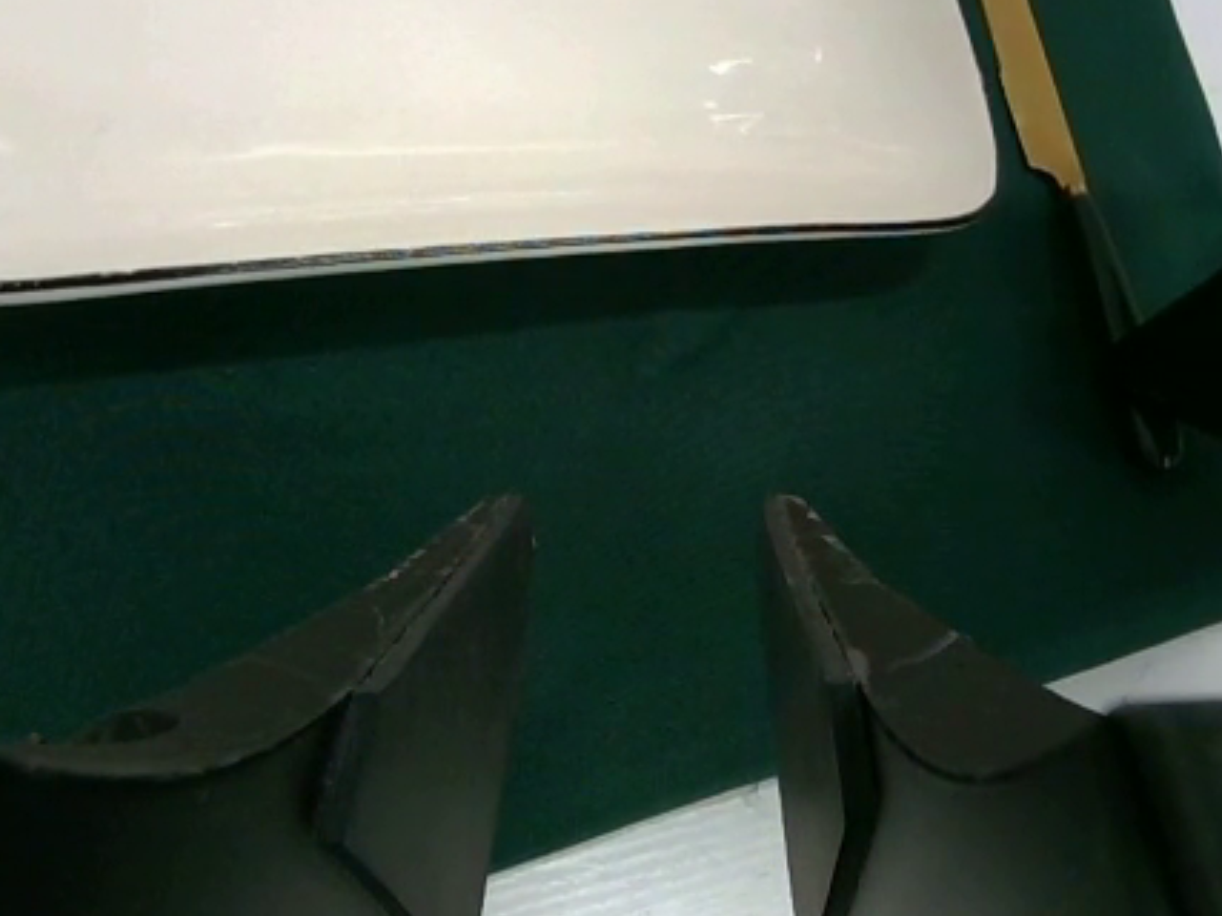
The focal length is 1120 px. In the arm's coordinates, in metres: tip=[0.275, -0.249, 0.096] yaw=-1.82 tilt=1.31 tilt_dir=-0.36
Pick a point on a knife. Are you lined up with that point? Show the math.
Knife: at (1028, 84)
Where the gripper would land if lowered straight down: (510, 630)
Offset right in the picture ~ 0.146 m
Offset up in the picture ~ 0.172 m
Picture right, in the arm's axes = (cos(yaw), sin(yaw)) = (cos(-1.82), sin(-1.82)) = (-0.247, -0.969)
Picture up, in the arm's axes = (-sin(yaw), cos(yaw)) = (0.969, -0.247)
Move = offset right * picture right + offset up * picture up = 0.146 * (-0.247, -0.969) + 0.172 * (0.969, -0.247) = (0.131, -0.184) m
Target = tip + move = (0.275, -0.249) + (0.131, -0.184) = (0.406, -0.433) m
Distance to move = sqrt(0.131**2 + (-0.184)**2) = 0.226 m
Lined up (within 0.02 m)? 0.226 >= 0.02, so no
